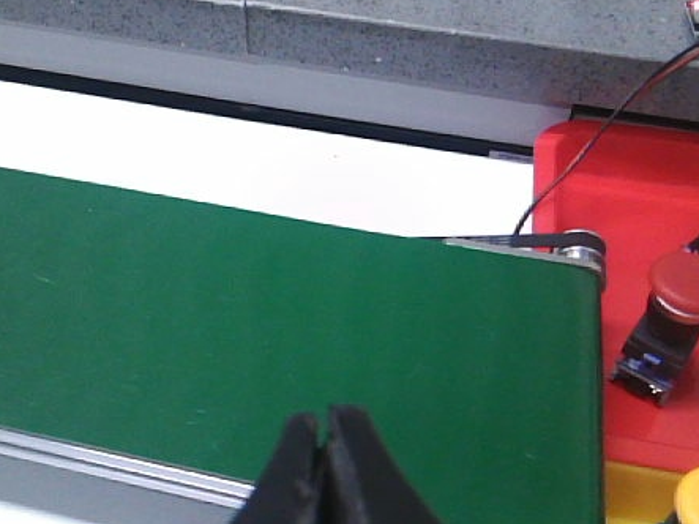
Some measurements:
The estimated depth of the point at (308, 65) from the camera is 52.1 cm.
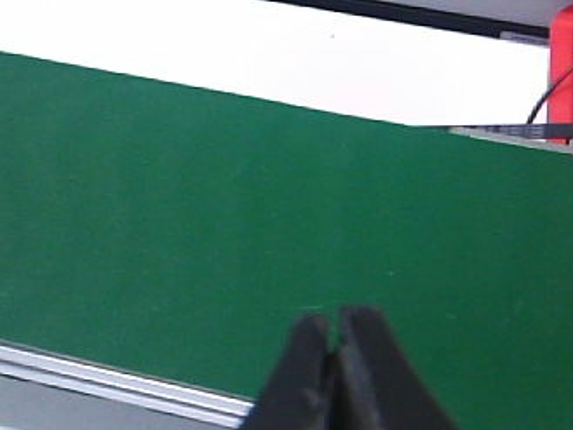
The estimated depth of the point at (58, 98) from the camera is 40.1 cm.
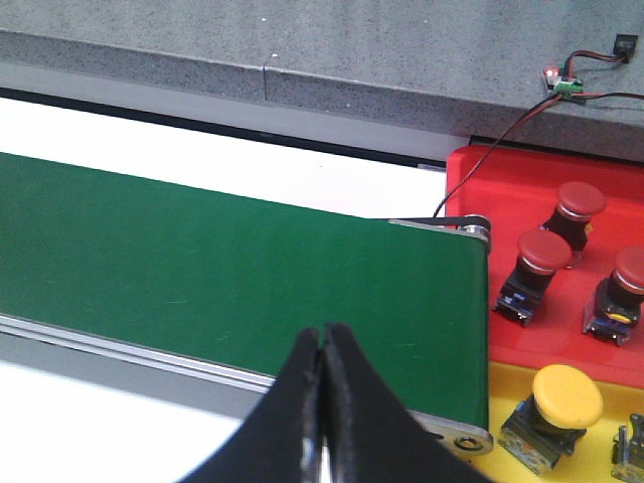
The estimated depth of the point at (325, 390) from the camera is 9.1 cm.
